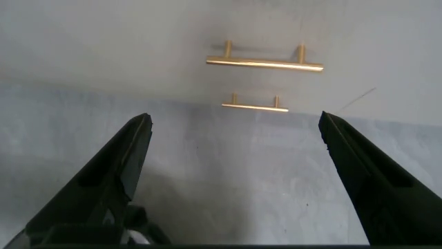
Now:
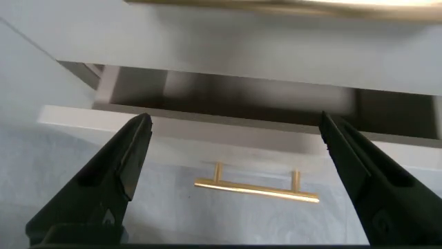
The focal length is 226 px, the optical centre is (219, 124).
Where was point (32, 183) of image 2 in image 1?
[49, 139]
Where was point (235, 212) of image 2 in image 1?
[241, 161]
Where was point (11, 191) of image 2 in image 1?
[31, 147]
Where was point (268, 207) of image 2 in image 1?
[274, 156]
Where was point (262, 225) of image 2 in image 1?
[268, 173]
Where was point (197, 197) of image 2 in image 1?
[205, 148]
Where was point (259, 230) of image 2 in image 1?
[265, 177]
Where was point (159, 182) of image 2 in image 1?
[168, 135]
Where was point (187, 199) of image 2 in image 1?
[195, 150]
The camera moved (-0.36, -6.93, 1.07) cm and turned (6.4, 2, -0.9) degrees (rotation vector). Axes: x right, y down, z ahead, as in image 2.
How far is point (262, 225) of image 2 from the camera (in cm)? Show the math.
Match in image 1: (268, 173)
Lens distortion: small
With the camera's turn undone = (268, 173) rotated by (-6.4, -2, 0.9) degrees = (260, 200)
Parallax in y = 200 − 225 = -25 px
Pixels from centre = 200 − 124 = 76 px
Depth = (focal length × move down − pixels from centre × move ahead) / parallax = (226 × (-6.93) − 76 × 1.07) / (-25) = (-1566.18 − 81.32) / (-25) = -1647.5 / (-25) = 65.9 cm
